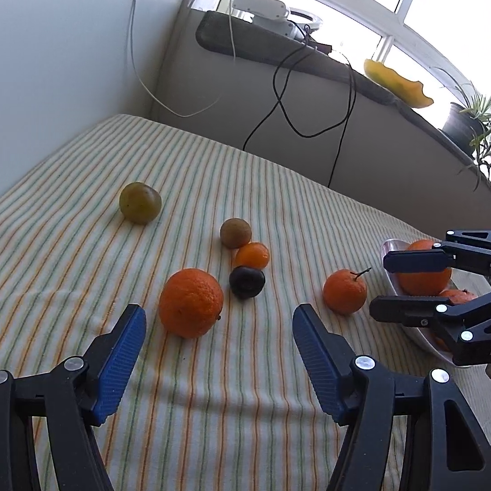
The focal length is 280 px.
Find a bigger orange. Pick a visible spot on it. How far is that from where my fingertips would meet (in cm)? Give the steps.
Where the fingertips would meet: pixel (219, 309), depth ≈ 13.1 cm
Bigger orange: pixel (191, 298), depth ≈ 13.8 cm
Ahead = object depth − fingertip depth = 13.8 − 13.1 = 0.7 cm
Right of the fingertips ≈ -1.4 cm
Down from the fingertips ≈ -0.4 cm
Total distance = √(ahead² + right² + down²) = √(0.7² + (-1.4)² + (-0.4)²) = 1.6 cm
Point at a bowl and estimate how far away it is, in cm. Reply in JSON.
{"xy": [421, 336], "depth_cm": 16.9}
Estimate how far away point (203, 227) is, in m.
0.234
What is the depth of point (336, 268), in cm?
25.4
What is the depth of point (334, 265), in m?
0.256
